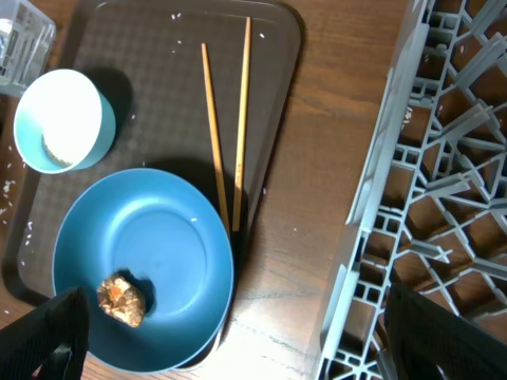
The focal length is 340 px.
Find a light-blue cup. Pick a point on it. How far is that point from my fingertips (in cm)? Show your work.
Where the fingertips would meet: at (238, 314), depth ≈ 9.5 cm
Light-blue cup: at (66, 120), depth ≈ 41.9 cm
Forward = object depth − fingertip depth = 41.9 − 9.5 = 32.4 cm
Right of the fingertips ≈ -21.3 cm
Down from the fingertips ≈ -11.8 cm
Total distance = √(forward² + right² + down²) = √(32.4² + (-21.3)² + (-11.8)²) = 40.5 cm
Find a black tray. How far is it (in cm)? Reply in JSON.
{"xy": [133, 41], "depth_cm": 42.2}
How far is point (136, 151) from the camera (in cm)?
40.6
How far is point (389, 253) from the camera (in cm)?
32.4
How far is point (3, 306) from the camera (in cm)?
43.6
